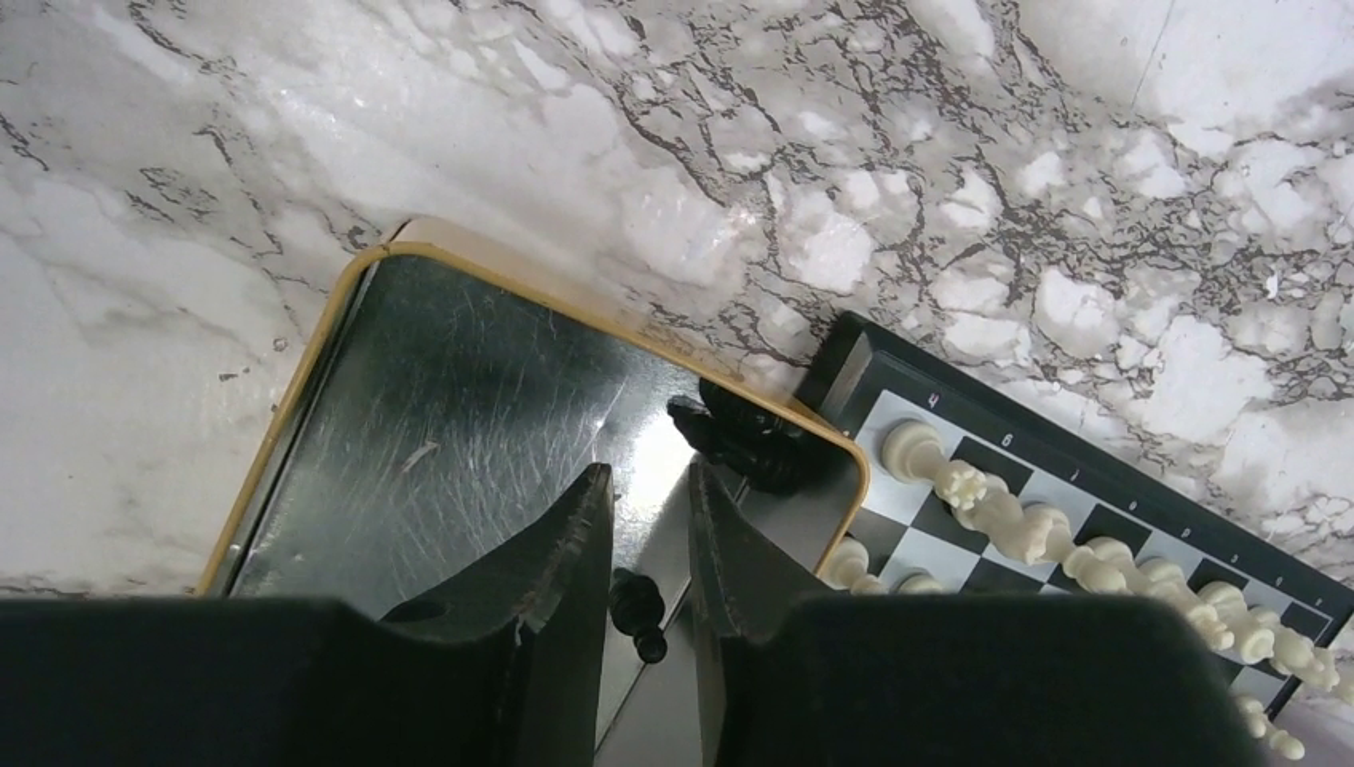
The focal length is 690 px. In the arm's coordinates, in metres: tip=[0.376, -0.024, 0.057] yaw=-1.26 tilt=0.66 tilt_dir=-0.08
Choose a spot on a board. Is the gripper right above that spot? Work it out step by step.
Board: pixel (877, 384)
Where the gripper would land: (617, 430)
Gap right in the image ≈ 0.069 m
Gap up in the image ≈ 0.009 m
Image right, in the arm's axes = (cos(yaw), sin(yaw)) = (cos(-1.26), sin(-1.26)) = (0.306, -0.952)
Image up, in the arm's axes = (-sin(yaw), cos(yaw)) = (0.952, 0.306)
Move = gap right × image right + gap up × image up = 0.069 × (0.306, -0.952) + 0.009 × (0.952, 0.306) = (0.030, -0.063) m
Target = tip + move = (0.376, -0.024) + (0.030, -0.063) = (0.406, -0.087) m
Length of the move = √(0.030² + (-0.063)²) = 0.070 m
Lined up (within 0.02 m)? 0.070 ≥ 0.02, so no
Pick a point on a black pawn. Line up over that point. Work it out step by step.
Black pawn: pixel (636, 600)
Where the gripper would land: (617, 430)
Gap right in the image ≈ 0.004 m
Gap up in the image ≈ -0.052 m
Image right, in the arm's axes = (cos(yaw), sin(yaw)) = (cos(-1.26), sin(-1.26)) = (0.306, -0.952)
Image up, in the arm's axes = (-sin(yaw), cos(yaw)) = (0.952, 0.306)
Move = gap right × image right + gap up × image up = 0.004 × (0.306, -0.952) + (-0.052) × (0.952, 0.306) = (-0.048, -0.020) m
Target = tip + move = (0.376, -0.024) + (-0.048, -0.020) = (0.328, -0.044) m
Length of the move = √((-0.048)² + (-0.020)²) = 0.052 m
Lined up already (within 0.02 m)? 0.052 ≥ 0.02, so no
